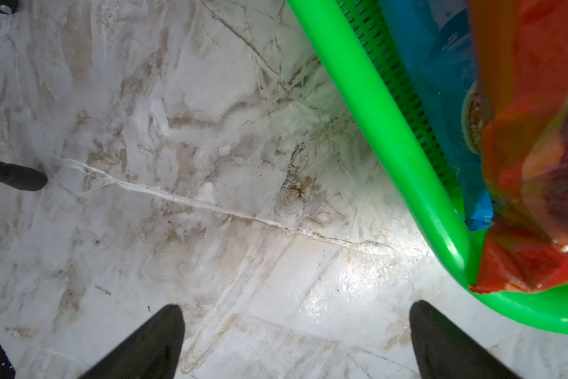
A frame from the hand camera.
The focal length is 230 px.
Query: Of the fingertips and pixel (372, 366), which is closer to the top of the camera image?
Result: The fingertips.
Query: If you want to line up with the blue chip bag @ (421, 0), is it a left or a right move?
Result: Right.
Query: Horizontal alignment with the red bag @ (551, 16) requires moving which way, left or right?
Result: Right.
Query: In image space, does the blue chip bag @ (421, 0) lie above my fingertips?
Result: Yes.
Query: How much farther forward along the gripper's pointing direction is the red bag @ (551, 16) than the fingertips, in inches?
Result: ~0.5 in.
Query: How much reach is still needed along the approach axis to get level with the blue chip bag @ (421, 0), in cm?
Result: ~8.0 cm.
